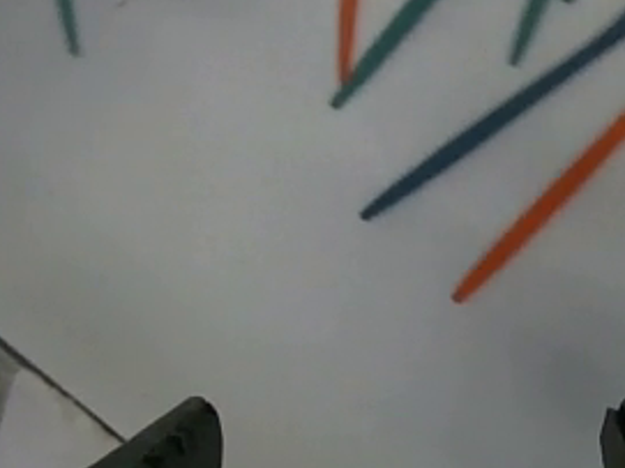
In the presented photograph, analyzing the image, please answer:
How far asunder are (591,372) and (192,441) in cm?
22.4

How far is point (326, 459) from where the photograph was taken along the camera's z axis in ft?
1.274

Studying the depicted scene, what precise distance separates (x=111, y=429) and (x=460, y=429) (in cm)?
19.8

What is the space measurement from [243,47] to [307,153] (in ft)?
0.197

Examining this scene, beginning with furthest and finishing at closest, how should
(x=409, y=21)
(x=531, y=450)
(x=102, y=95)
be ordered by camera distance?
1. (x=102, y=95)
2. (x=409, y=21)
3. (x=531, y=450)

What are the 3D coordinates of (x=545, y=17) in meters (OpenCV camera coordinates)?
(0.086, -0.080, 0.331)

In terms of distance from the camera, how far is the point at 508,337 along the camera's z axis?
33.8 cm

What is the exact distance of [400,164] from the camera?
36.7cm

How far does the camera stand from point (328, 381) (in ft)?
1.272

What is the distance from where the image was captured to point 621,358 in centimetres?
31.3

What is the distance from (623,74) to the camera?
0.313m

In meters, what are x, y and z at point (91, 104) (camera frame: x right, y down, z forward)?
(-0.109, -0.064, 0.472)

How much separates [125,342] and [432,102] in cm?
20.1

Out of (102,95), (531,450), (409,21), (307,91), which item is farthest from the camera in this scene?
(102,95)

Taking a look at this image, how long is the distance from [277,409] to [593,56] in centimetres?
20.2

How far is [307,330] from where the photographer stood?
0.394 metres

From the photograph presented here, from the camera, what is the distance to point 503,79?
0.340 metres

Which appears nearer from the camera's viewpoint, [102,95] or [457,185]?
[457,185]

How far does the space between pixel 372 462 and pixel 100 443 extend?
15.9cm

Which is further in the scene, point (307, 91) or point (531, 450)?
point (307, 91)

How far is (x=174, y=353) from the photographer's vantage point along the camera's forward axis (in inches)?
17.32

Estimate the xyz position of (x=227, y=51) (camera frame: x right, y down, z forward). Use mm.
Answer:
(-37, -82, 420)

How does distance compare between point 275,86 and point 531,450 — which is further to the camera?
point 275,86
